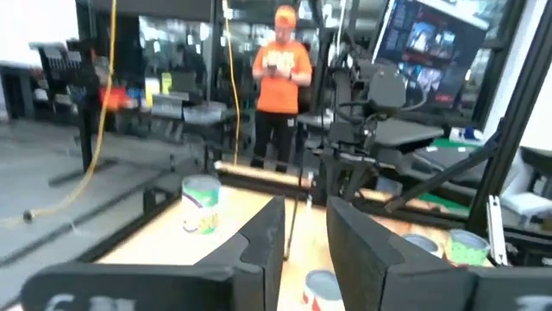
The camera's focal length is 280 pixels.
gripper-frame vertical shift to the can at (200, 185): 0.149 meters down
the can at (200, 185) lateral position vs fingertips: 0.144 meters left
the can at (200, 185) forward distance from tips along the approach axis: 0.335 meters
